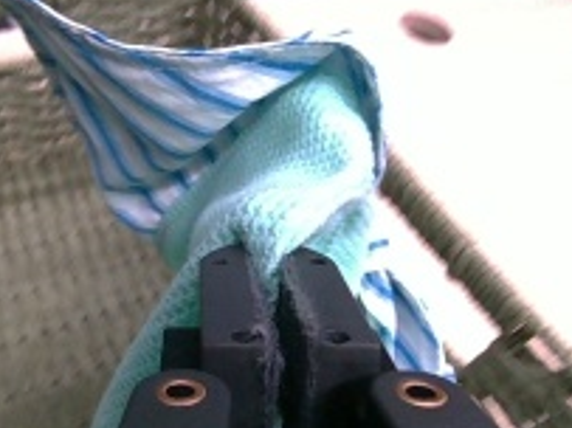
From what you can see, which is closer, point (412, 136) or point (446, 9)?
point (412, 136)

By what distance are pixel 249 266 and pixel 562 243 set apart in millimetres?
385

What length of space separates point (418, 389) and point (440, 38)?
55.5 cm

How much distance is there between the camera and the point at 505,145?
1.636 ft

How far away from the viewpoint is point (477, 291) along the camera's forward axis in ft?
0.752

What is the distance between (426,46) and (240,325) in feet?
1.732

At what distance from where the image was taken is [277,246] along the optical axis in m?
0.112

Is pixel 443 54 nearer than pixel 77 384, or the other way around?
pixel 77 384

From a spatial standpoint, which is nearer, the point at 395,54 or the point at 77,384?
the point at 77,384

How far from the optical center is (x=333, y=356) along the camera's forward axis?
0.078m

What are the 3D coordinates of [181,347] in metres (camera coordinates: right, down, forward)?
(-0.015, 0.019, 0.085)

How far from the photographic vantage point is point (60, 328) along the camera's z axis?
282 mm

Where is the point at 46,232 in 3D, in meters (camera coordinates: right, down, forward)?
(-0.129, 0.010, 0.317)

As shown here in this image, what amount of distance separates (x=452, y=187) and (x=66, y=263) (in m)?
0.270

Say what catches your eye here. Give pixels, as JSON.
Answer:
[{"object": "mint green cloth", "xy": [274, 173]}, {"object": "blue striped cloth", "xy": [176, 116]}]

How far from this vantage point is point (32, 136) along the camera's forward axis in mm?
338

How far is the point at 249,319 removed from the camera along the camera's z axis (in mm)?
84

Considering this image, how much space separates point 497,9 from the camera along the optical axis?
0.653 metres
